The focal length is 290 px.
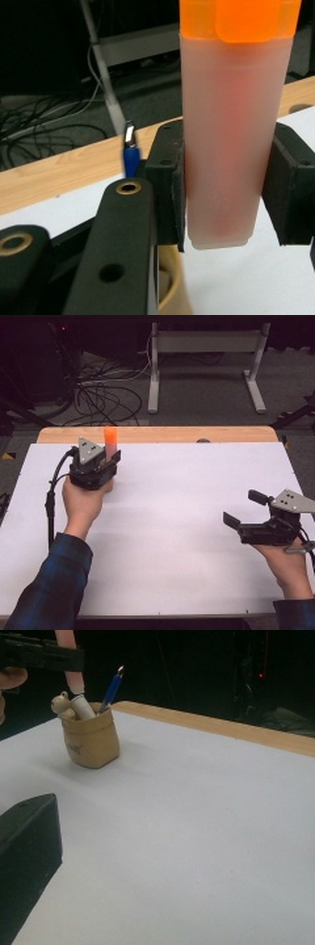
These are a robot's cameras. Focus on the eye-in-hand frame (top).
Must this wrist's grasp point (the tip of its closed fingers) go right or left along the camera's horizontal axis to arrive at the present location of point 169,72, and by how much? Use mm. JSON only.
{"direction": "right", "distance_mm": 66}

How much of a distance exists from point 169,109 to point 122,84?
0.487 meters

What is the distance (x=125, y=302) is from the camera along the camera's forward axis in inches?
1.79

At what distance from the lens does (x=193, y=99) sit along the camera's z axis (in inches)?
2.91

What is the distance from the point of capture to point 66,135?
1632mm

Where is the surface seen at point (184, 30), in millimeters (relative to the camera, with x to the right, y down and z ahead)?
(6, -30, 67)

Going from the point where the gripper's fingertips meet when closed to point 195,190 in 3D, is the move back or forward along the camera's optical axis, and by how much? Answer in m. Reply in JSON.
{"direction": "back", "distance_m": 0.018}

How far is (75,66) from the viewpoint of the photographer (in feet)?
5.328

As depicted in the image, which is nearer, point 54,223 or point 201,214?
point 201,214

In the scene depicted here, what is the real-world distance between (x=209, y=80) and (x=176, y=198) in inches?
1.25

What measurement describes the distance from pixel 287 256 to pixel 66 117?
5.593 ft

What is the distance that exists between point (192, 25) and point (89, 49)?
1.705 meters

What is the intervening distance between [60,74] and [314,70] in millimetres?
1346

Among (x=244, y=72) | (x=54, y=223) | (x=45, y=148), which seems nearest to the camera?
(x=244, y=72)

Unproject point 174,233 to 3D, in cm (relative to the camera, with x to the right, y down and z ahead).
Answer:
(0.5, 2.2, 8.2)

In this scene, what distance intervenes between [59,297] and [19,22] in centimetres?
172.3

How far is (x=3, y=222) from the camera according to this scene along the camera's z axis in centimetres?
30.7

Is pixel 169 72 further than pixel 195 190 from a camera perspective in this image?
Yes

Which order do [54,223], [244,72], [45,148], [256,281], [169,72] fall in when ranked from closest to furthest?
[244,72], [256,281], [54,223], [45,148], [169,72]

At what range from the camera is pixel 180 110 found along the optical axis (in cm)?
162.5

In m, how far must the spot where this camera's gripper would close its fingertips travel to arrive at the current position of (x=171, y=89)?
1.771

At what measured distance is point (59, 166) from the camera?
38.7 cm

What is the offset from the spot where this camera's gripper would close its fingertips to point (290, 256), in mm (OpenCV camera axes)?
(83, 81, 114)

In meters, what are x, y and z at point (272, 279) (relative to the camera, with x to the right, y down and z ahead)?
(0.090, 0.097, 0.212)

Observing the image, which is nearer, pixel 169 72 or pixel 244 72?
pixel 244 72

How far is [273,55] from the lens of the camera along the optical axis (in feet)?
0.204

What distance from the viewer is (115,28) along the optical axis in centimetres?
182.3
